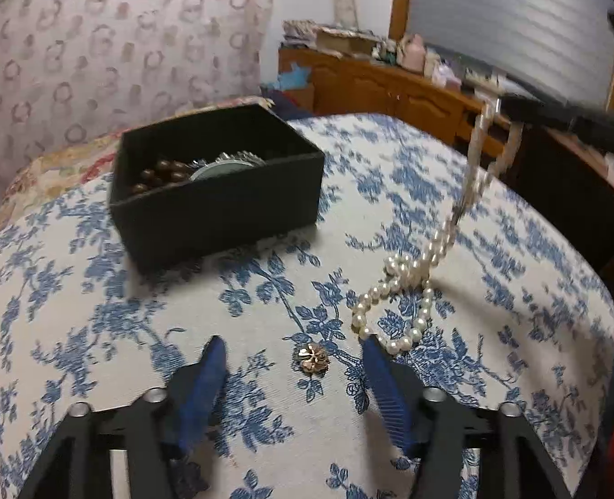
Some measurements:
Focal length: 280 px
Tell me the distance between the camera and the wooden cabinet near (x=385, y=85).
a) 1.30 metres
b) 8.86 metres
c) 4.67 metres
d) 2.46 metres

a)

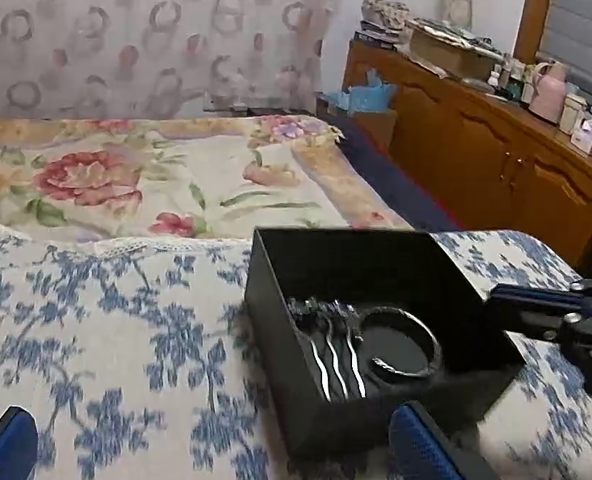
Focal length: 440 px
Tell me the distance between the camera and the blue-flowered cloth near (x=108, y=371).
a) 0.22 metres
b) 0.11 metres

a)

